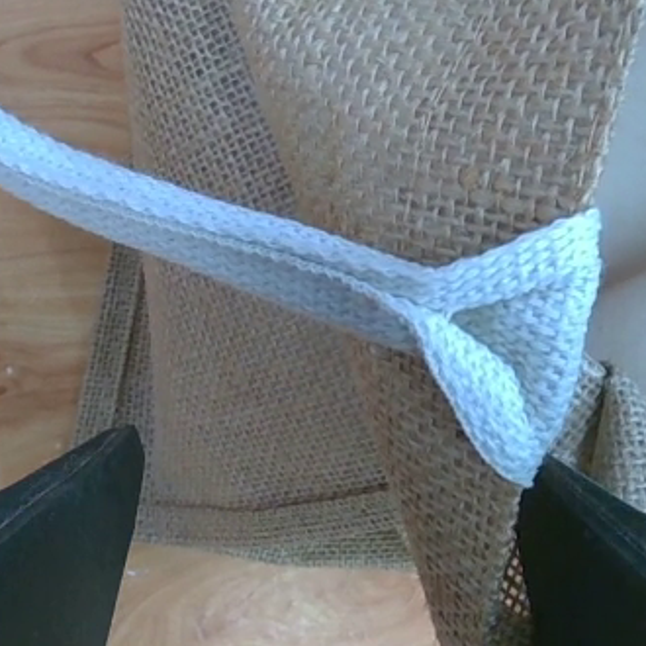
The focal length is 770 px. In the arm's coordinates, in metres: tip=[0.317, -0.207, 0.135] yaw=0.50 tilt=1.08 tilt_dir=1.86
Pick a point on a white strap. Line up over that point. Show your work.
White strap: pixel (496, 322)
Spot straight below the gripper: (280, 461)
Error right in the image ≈ 0.012 m
Error up in the image ≈ 0.021 m
Image right, in the arm's axes = (cos(yaw), sin(yaw)) = (cos(0.50), sin(0.50)) = (0.878, 0.479)
Image up, in the arm's axes = (-sin(yaw), cos(yaw)) = (-0.479, 0.878)
Move = error right × image right + error up × image up = 0.012 × (0.878, 0.479) + 0.021 × (-0.479, 0.878) = (0.000, 0.024) m
Goal = tip + move = (0.317, -0.207) + (0.000, 0.024) = (0.317, -0.183) m
Length of the move = √(0.000² + 0.024²) = 0.024 m
Lined up before the move (within 0.02 m)? 0.024 ≥ 0.02, so no
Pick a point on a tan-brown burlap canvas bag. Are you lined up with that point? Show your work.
Tan-brown burlap canvas bag: pixel (435, 302)
Spot straight below the gripper: (280, 461)
Error right in the image ≈ 0.004 m
Error up in the image ≈ 0.023 m
Image right, in the arm's axes = (cos(yaw), sin(yaw)) = (cos(0.50), sin(0.50)) = (0.878, 0.479)
Image up, in the arm's axes = (-sin(yaw), cos(yaw)) = (-0.479, 0.878)
Move = error right × image right + error up × image up = 0.004 × (0.878, 0.479) + 0.023 × (-0.479, 0.878) = (-0.008, 0.022) m
Goal = tip + move = (0.317, -0.207) + (-0.008, 0.022) = (0.309, -0.185) m
Length of the move = √((-0.008)² + 0.022²) = 0.023 m
Lined up (within 0.02 m)? 0.023 ≥ 0.02, so no
